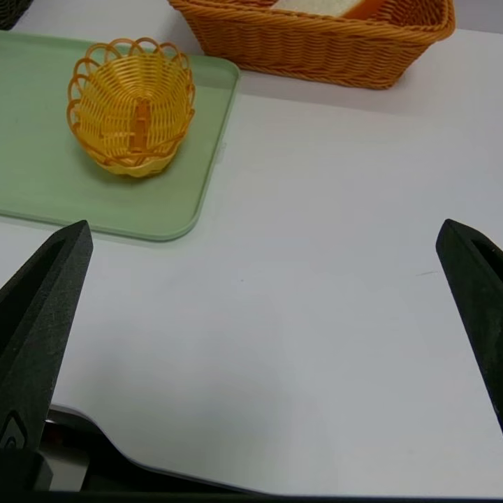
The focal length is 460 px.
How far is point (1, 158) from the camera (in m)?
0.444
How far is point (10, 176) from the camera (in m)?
0.431
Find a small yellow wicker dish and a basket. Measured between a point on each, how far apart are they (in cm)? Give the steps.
Small yellow wicker dish: at (131, 88), depth ~ 48.6 cm
Basket: at (355, 53), depth ~ 47.2 cm
Difference in the image plane ~ 23.8 cm
Depth difference = 48.6 - 47.2 = 1.4 cm
Distance = sqrt(difference in the image plane**2 + depth difference**2) = sqrt(23.8**2 + 1.4**2) = 23.8 cm
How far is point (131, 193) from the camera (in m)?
0.420
